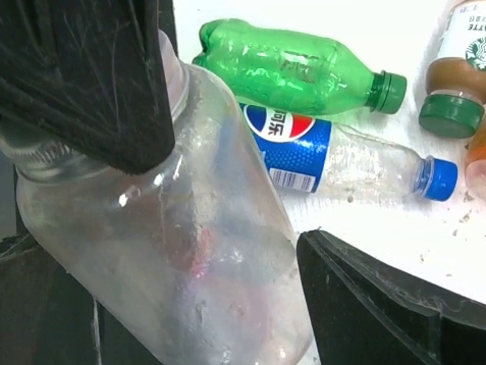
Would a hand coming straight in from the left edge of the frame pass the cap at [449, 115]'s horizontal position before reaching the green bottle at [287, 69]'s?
no
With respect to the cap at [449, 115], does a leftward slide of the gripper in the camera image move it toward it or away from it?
away from it
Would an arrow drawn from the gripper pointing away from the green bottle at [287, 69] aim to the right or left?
left
